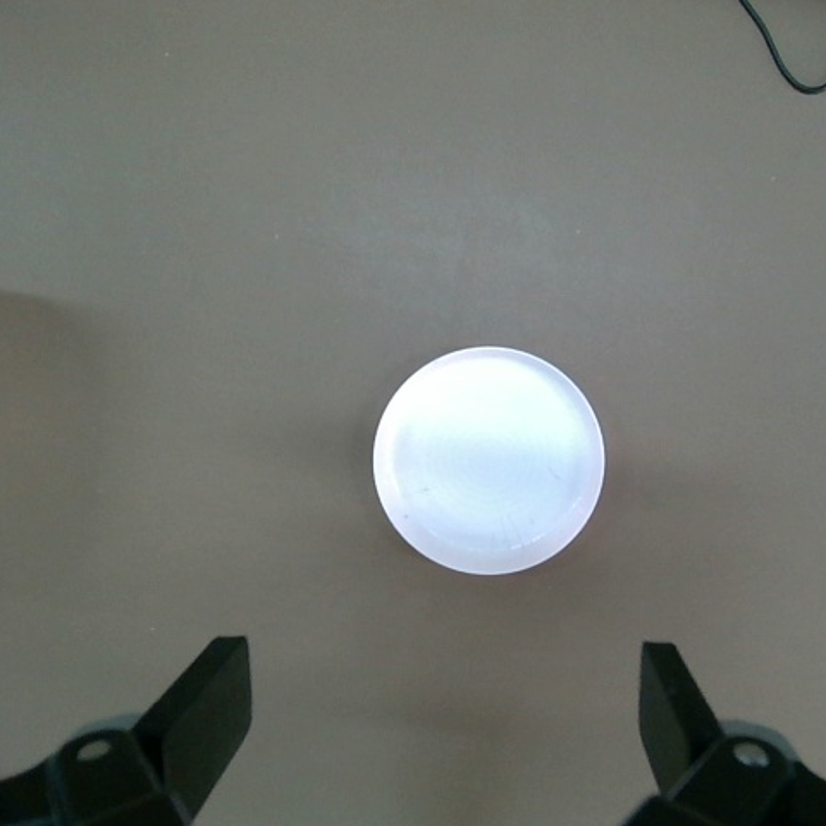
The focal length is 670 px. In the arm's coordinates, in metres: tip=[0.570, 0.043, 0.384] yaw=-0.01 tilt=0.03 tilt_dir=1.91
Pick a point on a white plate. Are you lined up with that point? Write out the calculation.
White plate: pixel (487, 456)
Going straight down, the gripper lands at: (482, 448)
Error right in the image: about 0.004 m
Error up in the image: about -0.007 m
Image right, in the arm's axes = (cos(yaw), sin(yaw)) = (cos(-0.01), sin(-0.01)) = (1.000, -0.010)
Image up, in the arm's axes = (-sin(yaw), cos(yaw)) = (0.010, 1.000)
Move = error right * image right + error up * image up = 0.004 * (1.000, -0.010) + (-0.007) * (0.010, 1.000) = (0.004, -0.007) m
New position = tip + move = (0.570, 0.043) + (0.004, -0.007) = (0.574, 0.036) m
Length of the move = sqrt(0.004^2 + (-0.007)^2) = 0.008 m
Lined up (within 0.02 m)? 0.008 < 0.02, so yes
